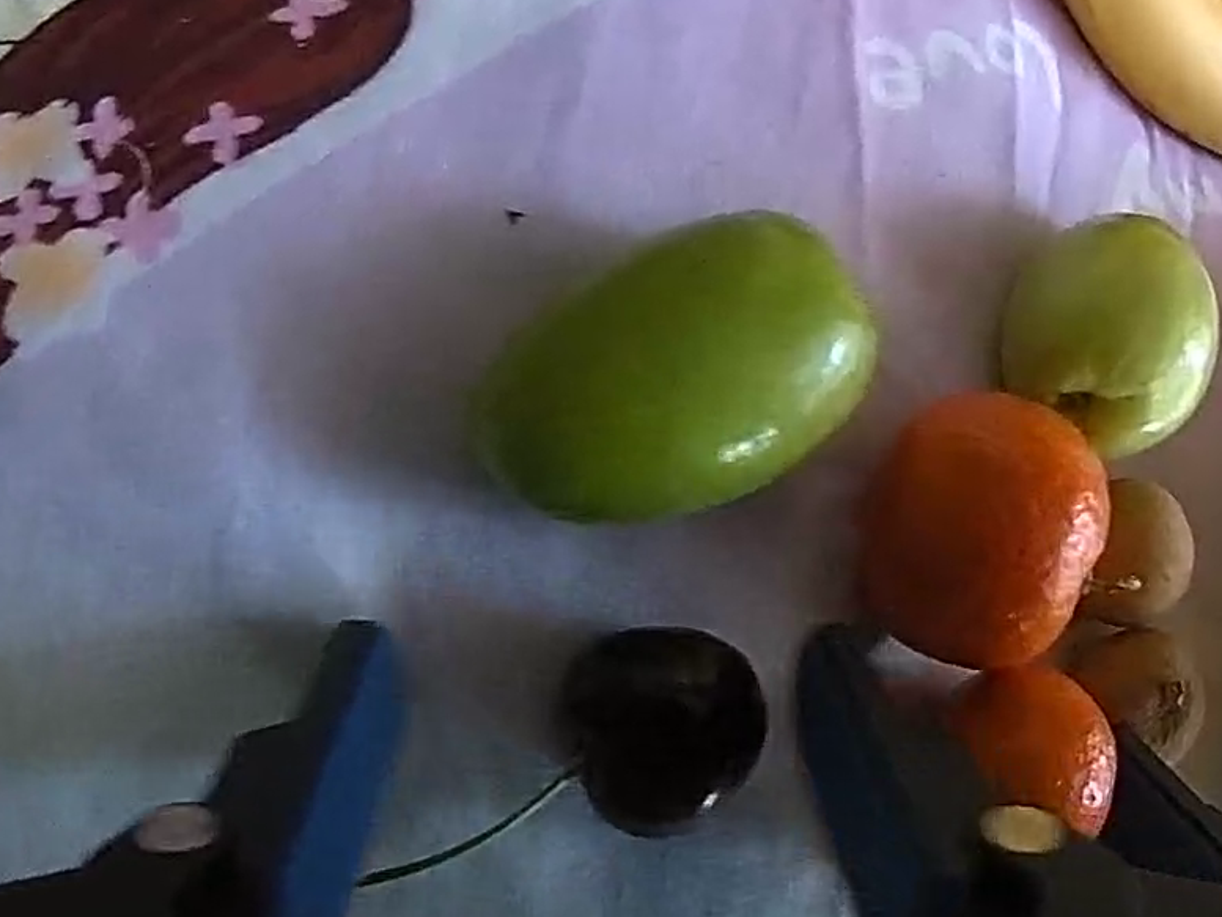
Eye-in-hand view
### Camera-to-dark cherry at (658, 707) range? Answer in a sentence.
The distance between the camera and the dark cherry at (658, 707) comes out to 11.1 centimetres.

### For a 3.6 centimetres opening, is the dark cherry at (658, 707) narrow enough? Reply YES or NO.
YES

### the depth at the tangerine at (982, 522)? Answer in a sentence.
Measured from the camera, the tangerine at (982, 522) is 11.7 centimetres away.

